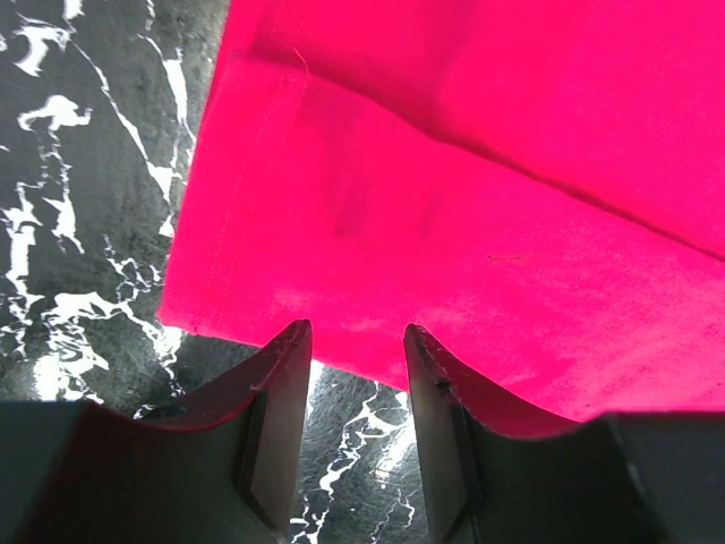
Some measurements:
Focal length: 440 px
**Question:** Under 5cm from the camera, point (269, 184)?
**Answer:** No

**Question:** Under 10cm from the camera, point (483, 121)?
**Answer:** No

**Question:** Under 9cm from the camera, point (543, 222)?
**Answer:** No

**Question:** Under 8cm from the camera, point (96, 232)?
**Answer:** No

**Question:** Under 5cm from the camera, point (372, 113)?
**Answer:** No

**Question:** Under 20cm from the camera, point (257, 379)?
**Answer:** Yes

